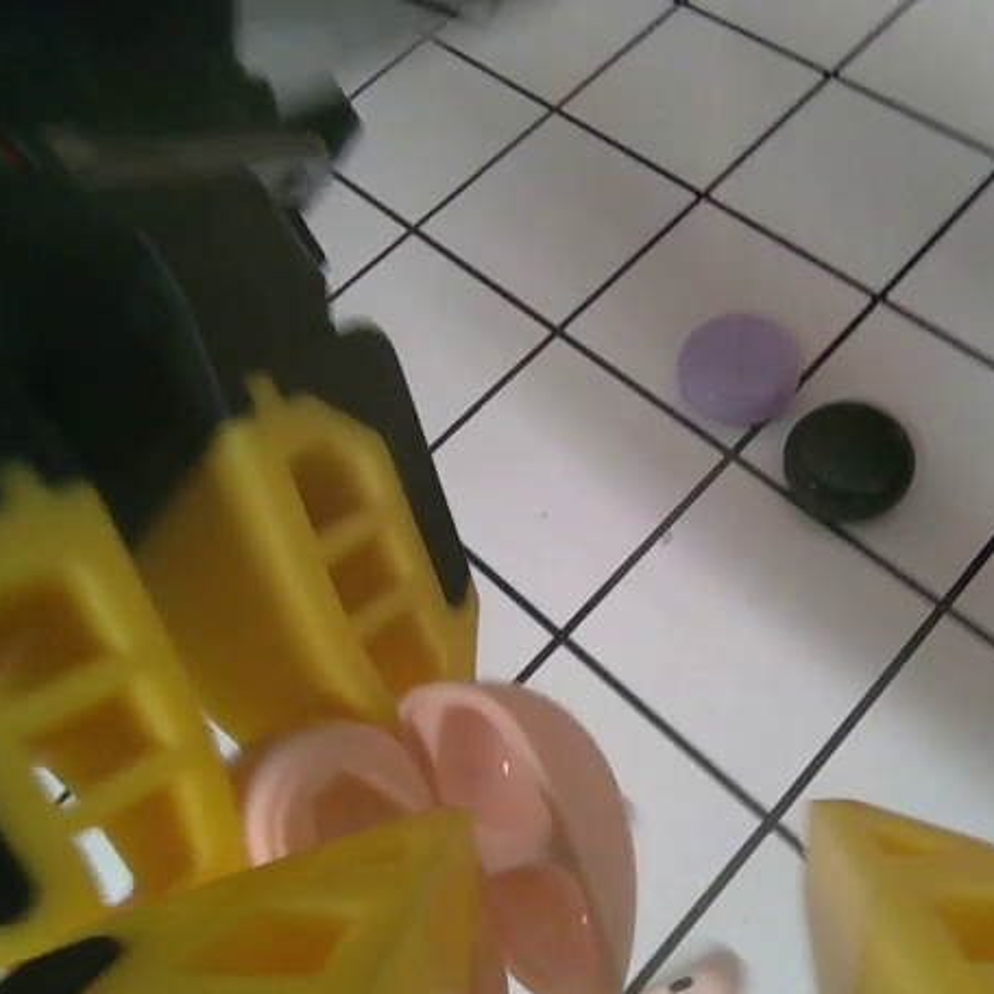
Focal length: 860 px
Input: Give the sideways, vertical and forward/back distances from the fingertips to the pale pink charging case at column 493, row 750.
Output: Shift 1.7 centimeters left, 0.6 centimeters up and 0.9 centimeters forward.
Input: Determine the displacement, expressed in the gripper frame, that brings the fingertips to the pale pink earbud at column 711, row 982.
Output: Shift 2.6 centimeters right, 17.2 centimeters down and 10.8 centimeters forward.
